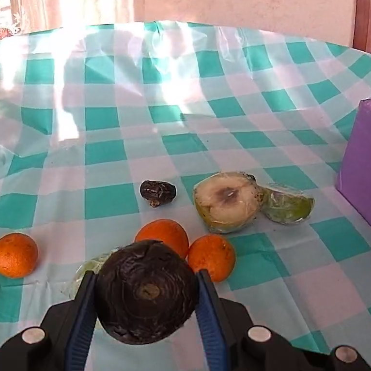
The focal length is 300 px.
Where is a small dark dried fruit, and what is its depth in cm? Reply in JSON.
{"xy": [158, 192], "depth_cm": 29.4}
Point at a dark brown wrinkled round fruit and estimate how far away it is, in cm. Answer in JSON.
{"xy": [147, 299], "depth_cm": 10.7}
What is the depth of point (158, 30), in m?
0.513
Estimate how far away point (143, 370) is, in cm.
17.7
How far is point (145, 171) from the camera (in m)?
0.372
